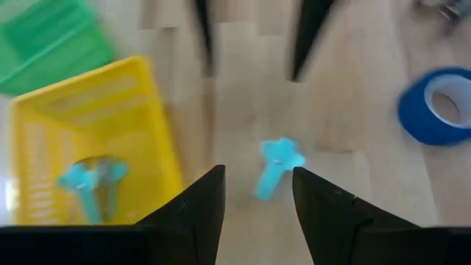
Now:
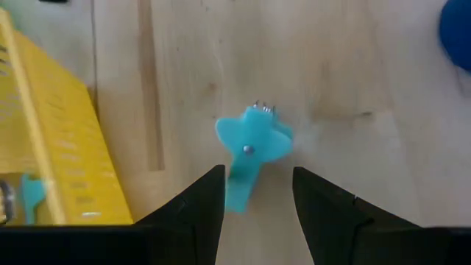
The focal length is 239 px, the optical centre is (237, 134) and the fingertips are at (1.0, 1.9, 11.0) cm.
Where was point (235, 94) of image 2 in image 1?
[267, 125]
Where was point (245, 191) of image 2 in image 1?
[273, 186]
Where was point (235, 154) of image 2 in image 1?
[269, 163]
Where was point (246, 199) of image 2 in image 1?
[272, 192]
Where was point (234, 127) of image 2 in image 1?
[274, 147]
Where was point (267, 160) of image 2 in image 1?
[288, 169]
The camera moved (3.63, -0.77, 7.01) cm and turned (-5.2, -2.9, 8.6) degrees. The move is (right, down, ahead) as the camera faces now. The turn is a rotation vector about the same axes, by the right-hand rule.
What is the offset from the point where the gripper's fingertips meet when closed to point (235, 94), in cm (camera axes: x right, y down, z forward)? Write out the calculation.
Same point in image 1: (267, 125)
Lens distortion: small
Without the rotation = (267, 125) rotated by (5.2, 2.9, -8.6) degrees = (276, 98)
Shift in x = 276 - 235 = 41 px
Pixels from centre = 276 - 237 = 39 px
Depth = (focal length * move right - pixels from centre * move ahead) / shift = (239 * 3.63 - 39 * 7.01) / 41 = (867.57 - 273.39) / 41 = 594.18 / 41 = 14.5 cm
Right of the camera = (x - centre x) * depth / focal length = (235 - 237) * 14.5 / 239 = -0.1 cm
Down from the camera = (y - centre y) * depth / focal length = (94 - 134) * 14.5 / 239 = -2.4 cm
Offset = (right, down, depth) - fingertips = (-0.1, -2.4, 14.5) - (1.0, 1.9, 11.0) = (-1.1, -4.3, 3.5) cm
Between the fingers? no
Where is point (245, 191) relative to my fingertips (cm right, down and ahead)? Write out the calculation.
Same point in image 1: (273, 186)
Lens distortion: small
Without the rotation = (273, 186) rotated by (5.2, 2.9, -8.6) degrees = (291, 157)
Shift in x = 291 - 245 = 46 px
Pixels from centre = 291 - 237 = 54 px
Depth = (focal length * move right - pixels from centre * move ahead) / shift = (239 * 3.63 - 54 * 7.01) / 46 = (867.57 - 378.54) / 46 = 489.03 / 46 = 10.6 cm
Right of the camera = (x - centre x) * depth / focal length = (245 - 237) * 10.6 / 239 = 0.4 cm
Down from the camera = (y - centre y) * depth / focal length = (191 - 134) * 10.6 / 239 = 2.5 cm
Offset = (right, down, depth) - fingertips = (0.4, 2.5, 10.6) - (1.0, 1.9, 11.0) = (-0.6, 0.6, -0.4) cm
Between the fingers? yes
